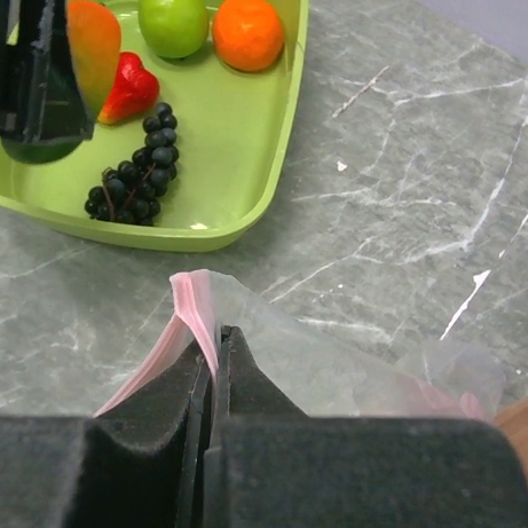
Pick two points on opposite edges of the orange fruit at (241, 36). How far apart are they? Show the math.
Actual span ≈ 7.8 cm
Endpoints: (212, 36), (283, 36)
Apparent span = 283 - 212 = 71 px
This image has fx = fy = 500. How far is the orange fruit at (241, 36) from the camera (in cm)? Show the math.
Depth = focal length · actual span / apparent span = 500 · 7.8 / 71 = 54.9 cm
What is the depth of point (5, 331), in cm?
44.6
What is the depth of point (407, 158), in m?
0.531
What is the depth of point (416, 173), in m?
0.523
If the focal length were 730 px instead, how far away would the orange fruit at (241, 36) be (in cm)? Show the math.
Depth = focal length · actual span / apparent span = 730 · 7.8 / 71 = 80.2 cm
